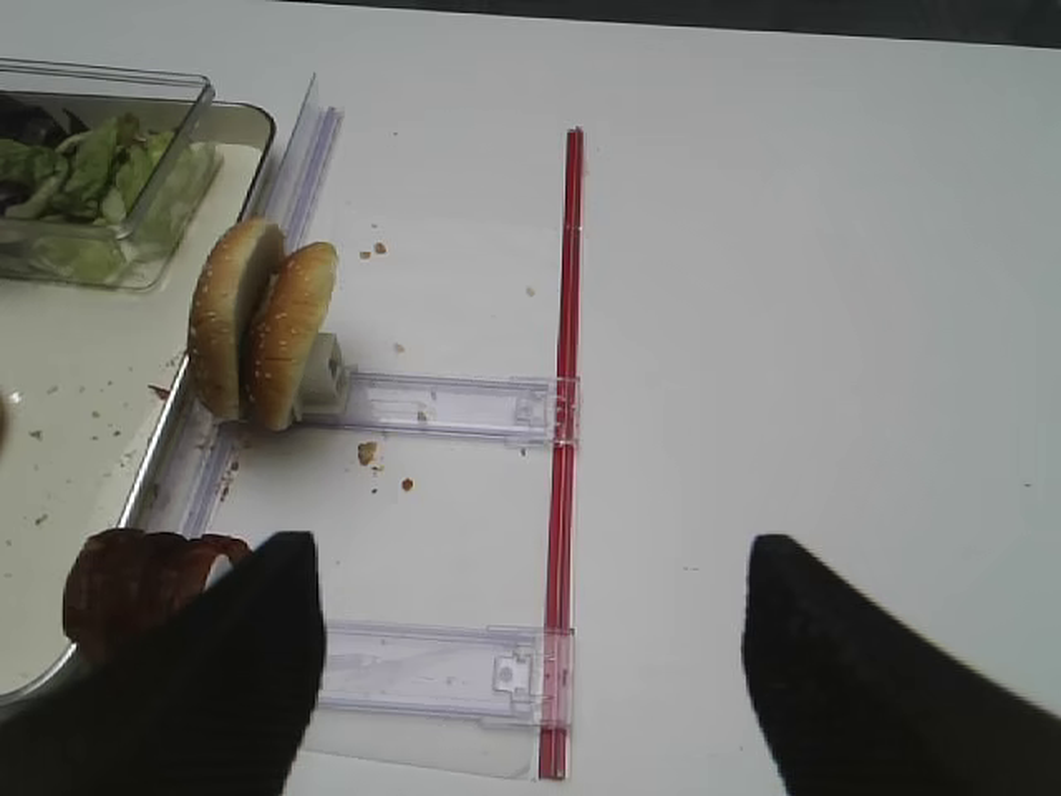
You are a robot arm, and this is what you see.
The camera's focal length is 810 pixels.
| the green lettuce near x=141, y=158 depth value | 465mm |
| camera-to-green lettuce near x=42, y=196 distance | 447mm |
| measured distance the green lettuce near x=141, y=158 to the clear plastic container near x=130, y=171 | 16mm |
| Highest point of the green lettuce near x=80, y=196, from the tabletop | 40mm |
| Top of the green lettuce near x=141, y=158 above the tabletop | 36mm |
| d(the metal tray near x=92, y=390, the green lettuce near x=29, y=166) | 148mm |
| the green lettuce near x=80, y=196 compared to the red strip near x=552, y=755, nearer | the red strip |
